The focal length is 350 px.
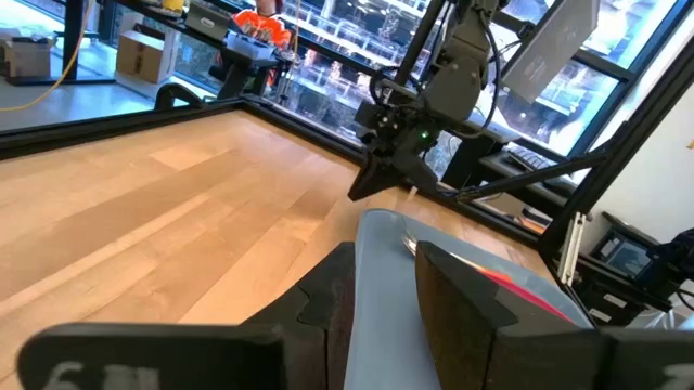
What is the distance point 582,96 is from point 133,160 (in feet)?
12.128

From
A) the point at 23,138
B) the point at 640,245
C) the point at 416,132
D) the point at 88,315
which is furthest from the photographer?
the point at 640,245

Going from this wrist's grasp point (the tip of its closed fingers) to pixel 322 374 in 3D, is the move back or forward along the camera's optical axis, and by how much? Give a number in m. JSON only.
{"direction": "back", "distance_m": 0.049}

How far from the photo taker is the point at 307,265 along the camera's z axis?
1.260ft

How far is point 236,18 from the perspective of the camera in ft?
6.861

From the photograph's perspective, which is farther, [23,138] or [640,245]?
[640,245]

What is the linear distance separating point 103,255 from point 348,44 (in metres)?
3.204

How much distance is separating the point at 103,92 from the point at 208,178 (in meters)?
2.593

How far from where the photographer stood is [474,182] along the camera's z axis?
3.879 ft

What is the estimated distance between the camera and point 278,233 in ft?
1.359

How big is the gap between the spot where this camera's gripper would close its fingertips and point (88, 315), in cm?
23.2

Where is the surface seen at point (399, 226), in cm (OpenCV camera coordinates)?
(7.6, 4.4, 54.0)

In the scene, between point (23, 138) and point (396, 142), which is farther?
point (396, 142)

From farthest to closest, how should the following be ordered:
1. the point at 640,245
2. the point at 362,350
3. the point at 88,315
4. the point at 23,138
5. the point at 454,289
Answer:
the point at 640,245
the point at 23,138
the point at 362,350
the point at 88,315
the point at 454,289

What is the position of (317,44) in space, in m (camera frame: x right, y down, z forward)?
(-0.300, -1.396, 3.181)

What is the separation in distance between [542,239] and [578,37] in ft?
2.960

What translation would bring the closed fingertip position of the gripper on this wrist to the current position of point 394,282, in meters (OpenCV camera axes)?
(0.043, 0.082, 0.312)

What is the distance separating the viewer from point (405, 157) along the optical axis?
0.466m

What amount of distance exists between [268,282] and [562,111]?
3612 mm

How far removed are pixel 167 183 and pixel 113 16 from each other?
363.1 cm

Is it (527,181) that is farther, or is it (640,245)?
(640,245)

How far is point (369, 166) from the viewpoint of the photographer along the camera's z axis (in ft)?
1.709

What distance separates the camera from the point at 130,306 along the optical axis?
0.832 feet

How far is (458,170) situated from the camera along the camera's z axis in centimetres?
118.9

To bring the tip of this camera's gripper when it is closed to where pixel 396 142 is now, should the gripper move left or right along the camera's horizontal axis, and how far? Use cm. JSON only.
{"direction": "right", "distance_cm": 5.4}

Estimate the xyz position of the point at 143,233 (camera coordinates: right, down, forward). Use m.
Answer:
(-0.190, 0.032, 0.320)

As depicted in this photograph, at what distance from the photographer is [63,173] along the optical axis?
1.129 ft
